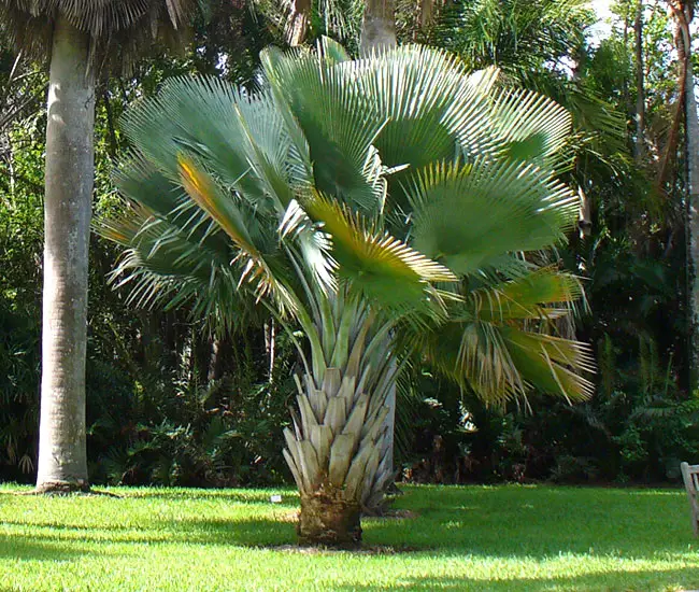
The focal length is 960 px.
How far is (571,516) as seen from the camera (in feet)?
40.3

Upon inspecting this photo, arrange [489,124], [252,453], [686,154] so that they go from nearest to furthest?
1. [489,124]
2. [252,453]
3. [686,154]

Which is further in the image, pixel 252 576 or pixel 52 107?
pixel 52 107

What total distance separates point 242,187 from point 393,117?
1.62 meters

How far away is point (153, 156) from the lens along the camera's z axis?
9484 mm

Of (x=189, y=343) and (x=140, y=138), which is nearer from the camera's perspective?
(x=140, y=138)

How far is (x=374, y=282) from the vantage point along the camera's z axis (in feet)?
27.3

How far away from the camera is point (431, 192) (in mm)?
8445

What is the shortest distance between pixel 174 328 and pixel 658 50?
1660cm

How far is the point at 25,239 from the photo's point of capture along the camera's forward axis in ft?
58.2

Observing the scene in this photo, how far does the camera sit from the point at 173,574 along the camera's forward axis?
7320 mm

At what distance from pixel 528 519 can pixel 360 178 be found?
5307 mm

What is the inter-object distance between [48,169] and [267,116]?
17.2ft

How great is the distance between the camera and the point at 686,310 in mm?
19469

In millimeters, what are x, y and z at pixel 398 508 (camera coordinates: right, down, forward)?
(651, 2825, 12727)

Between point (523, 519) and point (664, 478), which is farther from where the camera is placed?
point (664, 478)

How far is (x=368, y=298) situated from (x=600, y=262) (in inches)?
488

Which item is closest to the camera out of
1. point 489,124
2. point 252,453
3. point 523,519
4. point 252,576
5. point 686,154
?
point 252,576

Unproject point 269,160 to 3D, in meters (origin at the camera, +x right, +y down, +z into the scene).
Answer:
(-0.74, -1.24, 8.82)

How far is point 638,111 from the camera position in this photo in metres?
22.0

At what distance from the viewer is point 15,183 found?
18.5 meters

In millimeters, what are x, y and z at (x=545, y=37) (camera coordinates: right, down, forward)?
(3387, -4464, 16516)

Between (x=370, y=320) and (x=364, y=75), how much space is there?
229 centimetres
